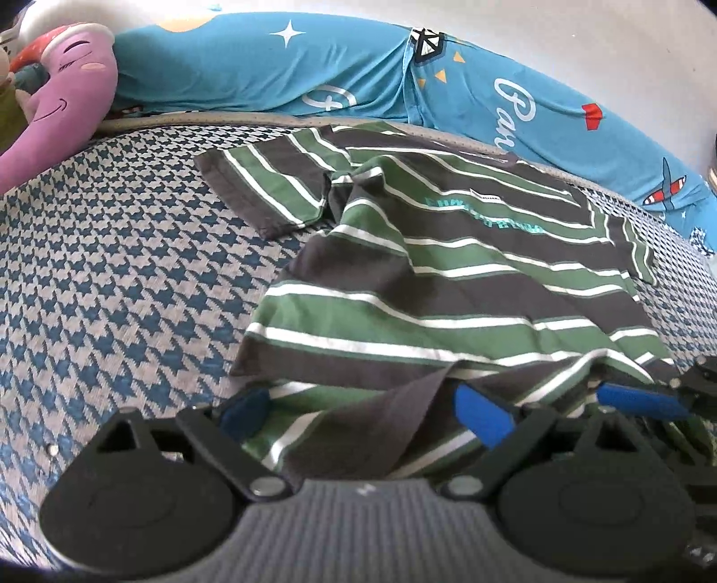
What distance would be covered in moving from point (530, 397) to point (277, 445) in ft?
0.395

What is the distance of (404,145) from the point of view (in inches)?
14.06

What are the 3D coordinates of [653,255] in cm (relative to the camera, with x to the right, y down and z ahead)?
(42.7, -7.7, 36.0)

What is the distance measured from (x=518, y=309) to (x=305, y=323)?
0.500ft

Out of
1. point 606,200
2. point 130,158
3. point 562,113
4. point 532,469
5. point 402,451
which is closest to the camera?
point 532,469

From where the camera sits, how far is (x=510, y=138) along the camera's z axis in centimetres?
45.3

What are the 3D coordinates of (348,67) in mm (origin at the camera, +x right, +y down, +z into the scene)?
(-27, -338, 385)

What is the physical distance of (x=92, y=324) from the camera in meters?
0.154

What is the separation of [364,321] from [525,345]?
10.8 centimetres

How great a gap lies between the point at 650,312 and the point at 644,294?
0.108ft

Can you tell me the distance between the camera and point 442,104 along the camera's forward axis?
422mm

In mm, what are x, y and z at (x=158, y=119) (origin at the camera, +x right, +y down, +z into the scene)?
(-297, -266, 350)

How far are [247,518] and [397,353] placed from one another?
135 millimetres

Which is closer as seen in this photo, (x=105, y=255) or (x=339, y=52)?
(x=105, y=255)

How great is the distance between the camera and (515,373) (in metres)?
0.152

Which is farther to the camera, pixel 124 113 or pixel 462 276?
pixel 124 113

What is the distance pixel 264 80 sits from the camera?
38.0cm

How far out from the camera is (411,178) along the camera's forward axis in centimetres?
29.8

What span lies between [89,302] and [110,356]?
5.4cm

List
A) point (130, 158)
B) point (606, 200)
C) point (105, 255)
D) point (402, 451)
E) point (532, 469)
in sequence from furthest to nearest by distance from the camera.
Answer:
point (606, 200)
point (130, 158)
point (105, 255)
point (402, 451)
point (532, 469)

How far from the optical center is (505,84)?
407mm

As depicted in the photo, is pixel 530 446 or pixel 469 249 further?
pixel 469 249

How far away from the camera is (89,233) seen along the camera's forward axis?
0.207 meters
